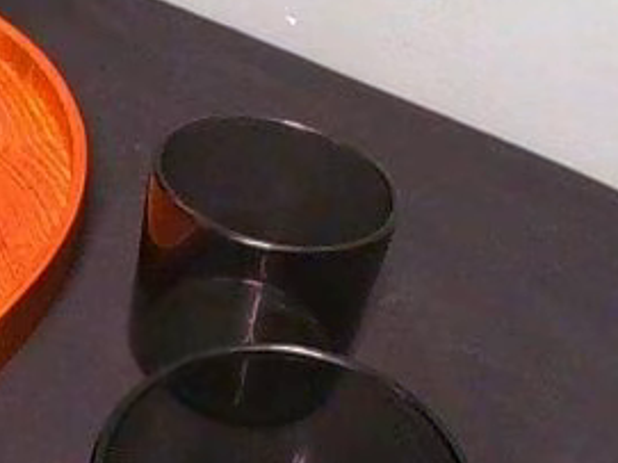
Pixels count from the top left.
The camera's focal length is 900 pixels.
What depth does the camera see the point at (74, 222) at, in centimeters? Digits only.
27.5
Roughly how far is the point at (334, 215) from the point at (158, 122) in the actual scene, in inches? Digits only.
5.2
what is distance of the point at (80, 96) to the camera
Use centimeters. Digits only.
37.2
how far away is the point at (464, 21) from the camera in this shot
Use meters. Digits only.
0.420
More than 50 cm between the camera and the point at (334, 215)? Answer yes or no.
no
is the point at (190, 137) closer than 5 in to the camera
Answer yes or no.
no
